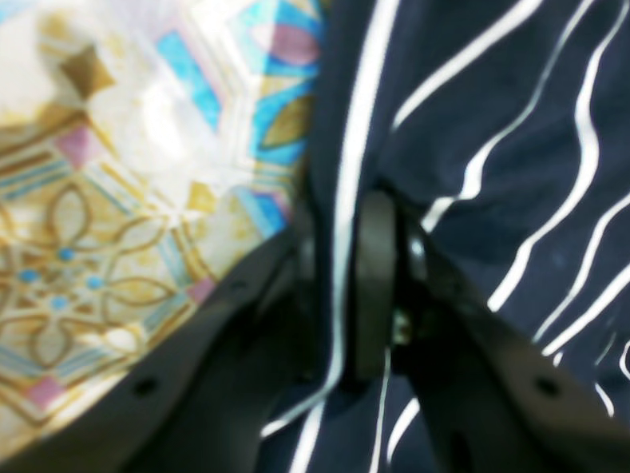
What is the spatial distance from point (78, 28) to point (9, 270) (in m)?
0.054

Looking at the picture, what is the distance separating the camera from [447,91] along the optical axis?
113 mm

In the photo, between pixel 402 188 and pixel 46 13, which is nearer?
pixel 46 13

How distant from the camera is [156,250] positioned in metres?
0.111

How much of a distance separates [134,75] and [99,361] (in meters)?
0.072

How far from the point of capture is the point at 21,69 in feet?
0.291

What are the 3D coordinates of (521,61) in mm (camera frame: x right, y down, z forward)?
(58, -49, 117)

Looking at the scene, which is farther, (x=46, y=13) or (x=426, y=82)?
(x=426, y=82)

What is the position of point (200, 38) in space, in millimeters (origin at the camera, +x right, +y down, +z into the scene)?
(-24, -42, 97)

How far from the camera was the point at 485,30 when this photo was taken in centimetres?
11.0

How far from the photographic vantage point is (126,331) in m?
0.116

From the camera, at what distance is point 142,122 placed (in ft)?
0.326

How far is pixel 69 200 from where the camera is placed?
10.0cm

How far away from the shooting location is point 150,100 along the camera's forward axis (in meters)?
0.098

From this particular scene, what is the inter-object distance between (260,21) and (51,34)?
4.1 centimetres

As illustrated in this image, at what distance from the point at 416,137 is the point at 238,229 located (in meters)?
0.053

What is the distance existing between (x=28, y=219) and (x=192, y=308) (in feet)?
0.140

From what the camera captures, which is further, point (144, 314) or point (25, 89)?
point (144, 314)

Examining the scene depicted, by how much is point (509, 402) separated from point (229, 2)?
0.309 ft

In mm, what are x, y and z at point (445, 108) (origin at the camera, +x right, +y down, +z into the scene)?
(35, -34, 115)

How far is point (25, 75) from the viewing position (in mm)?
89
